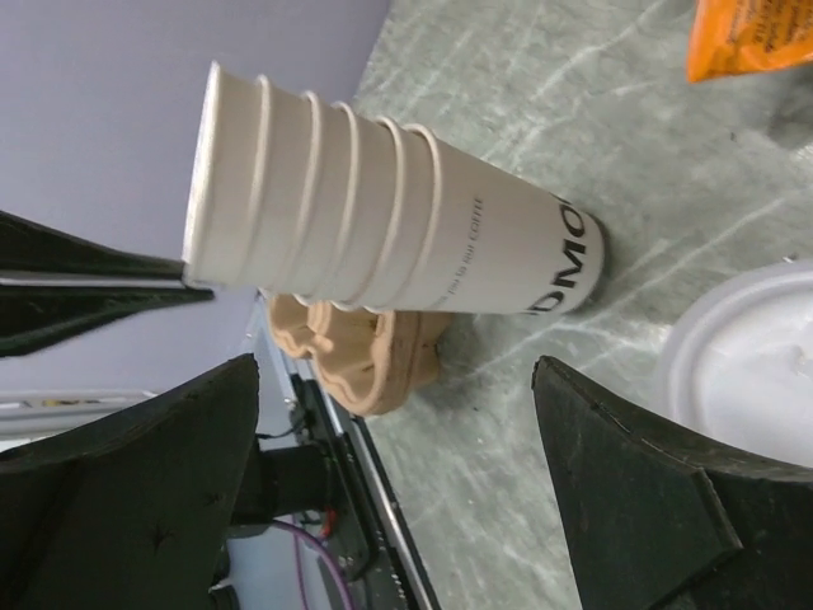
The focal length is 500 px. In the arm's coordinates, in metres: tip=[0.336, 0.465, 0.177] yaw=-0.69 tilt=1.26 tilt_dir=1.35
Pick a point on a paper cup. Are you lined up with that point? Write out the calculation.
Paper cup: at (510, 248)
Where the gripper would land if it went straight down: (672, 368)
Gap right in the image ≈ -0.026 m
Gap up in the image ≈ 0.052 m
Image right, in the arm's axes = (cos(yaw), sin(yaw)) = (cos(-0.69), sin(-0.69)) = (0.771, -0.637)
Image up, in the arm's axes = (-sin(yaw), cos(yaw)) = (0.637, 0.771)
Move = gap right * image right + gap up * image up = -0.026 * (0.771, -0.637) + 0.052 * (0.637, 0.771) = (0.013, 0.057) m
Target = tip + move = (0.336, 0.465) + (0.013, 0.057) = (0.349, 0.522) m
Distance to move = sqrt(0.013^2 + 0.057^2) = 0.058 m
Lined up (within 0.02 m)? 0.058 >= 0.02, so no
